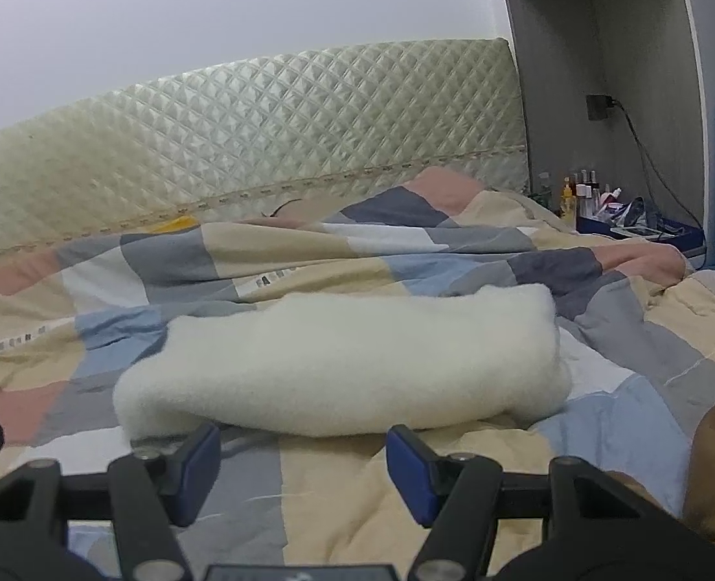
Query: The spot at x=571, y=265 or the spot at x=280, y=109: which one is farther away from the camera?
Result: The spot at x=280, y=109.
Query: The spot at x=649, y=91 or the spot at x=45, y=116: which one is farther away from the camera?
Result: The spot at x=649, y=91.
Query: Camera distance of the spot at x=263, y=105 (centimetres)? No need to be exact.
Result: 120 cm.
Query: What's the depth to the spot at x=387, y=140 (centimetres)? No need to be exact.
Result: 129 cm.
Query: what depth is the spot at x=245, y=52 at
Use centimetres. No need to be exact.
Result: 124 cm.
